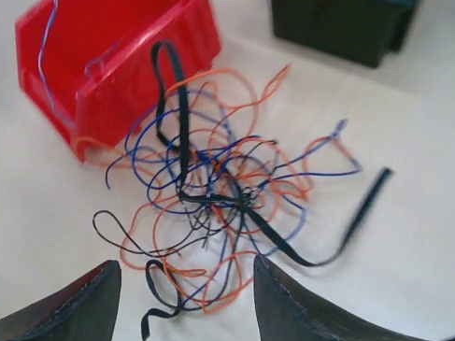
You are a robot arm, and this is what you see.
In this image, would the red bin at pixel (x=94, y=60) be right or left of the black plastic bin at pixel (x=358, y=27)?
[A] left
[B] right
[A]
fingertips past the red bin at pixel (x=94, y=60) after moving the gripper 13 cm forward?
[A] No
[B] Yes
[A]
